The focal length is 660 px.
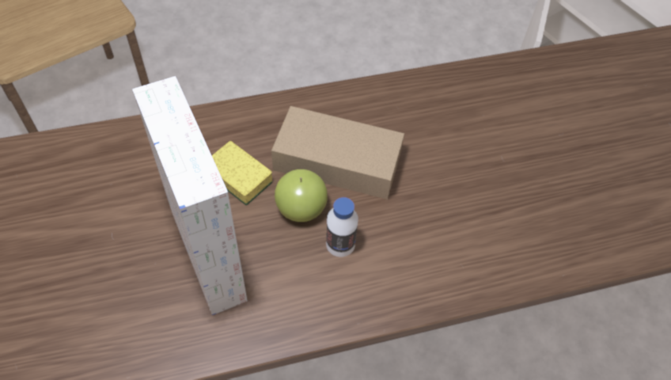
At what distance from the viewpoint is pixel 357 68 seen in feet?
8.33

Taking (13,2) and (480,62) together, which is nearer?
(480,62)

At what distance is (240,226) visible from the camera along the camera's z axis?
106.0cm

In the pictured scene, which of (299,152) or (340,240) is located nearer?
(340,240)

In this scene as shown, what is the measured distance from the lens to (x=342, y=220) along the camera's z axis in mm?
959

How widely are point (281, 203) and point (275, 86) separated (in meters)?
1.51

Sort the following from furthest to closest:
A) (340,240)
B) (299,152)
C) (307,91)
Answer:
(307,91) → (299,152) → (340,240)

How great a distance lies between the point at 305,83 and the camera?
2.49m

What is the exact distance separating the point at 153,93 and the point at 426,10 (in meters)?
2.10

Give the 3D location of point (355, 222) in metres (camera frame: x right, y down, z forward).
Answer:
(0.030, 0.047, 0.975)

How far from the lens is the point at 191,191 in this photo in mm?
740

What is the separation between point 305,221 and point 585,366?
1.25 m

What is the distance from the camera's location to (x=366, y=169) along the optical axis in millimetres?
1061

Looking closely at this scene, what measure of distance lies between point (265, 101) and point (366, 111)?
18.6 cm

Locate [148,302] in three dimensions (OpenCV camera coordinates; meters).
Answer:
(-0.278, 0.167, 0.981)

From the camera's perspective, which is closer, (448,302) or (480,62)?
(448,302)

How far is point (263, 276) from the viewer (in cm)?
101.1

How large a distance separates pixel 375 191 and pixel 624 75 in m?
0.57

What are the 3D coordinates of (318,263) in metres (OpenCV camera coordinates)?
(-0.026, 0.114, 1.028)

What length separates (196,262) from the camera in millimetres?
834

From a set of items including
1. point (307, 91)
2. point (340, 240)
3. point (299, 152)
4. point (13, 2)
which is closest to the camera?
point (340, 240)

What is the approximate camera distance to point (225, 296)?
943 millimetres

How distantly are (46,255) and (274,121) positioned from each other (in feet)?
1.43
